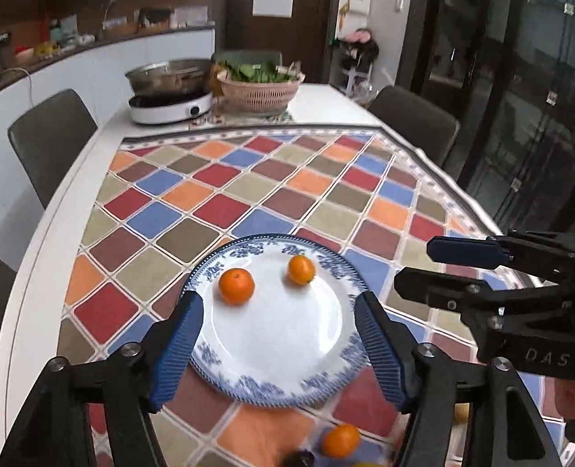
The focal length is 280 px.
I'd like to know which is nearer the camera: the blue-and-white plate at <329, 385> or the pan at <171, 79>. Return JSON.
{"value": "blue-and-white plate"}
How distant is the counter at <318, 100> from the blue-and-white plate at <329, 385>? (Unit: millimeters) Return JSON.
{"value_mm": 919}
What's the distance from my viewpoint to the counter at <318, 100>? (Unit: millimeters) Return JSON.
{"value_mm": 906}
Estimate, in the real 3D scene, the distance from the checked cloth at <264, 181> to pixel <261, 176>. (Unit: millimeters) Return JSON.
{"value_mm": 15}
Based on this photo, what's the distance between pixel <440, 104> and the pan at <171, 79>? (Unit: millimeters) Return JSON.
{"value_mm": 2071}
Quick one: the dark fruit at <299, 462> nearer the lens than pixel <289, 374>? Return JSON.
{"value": true}
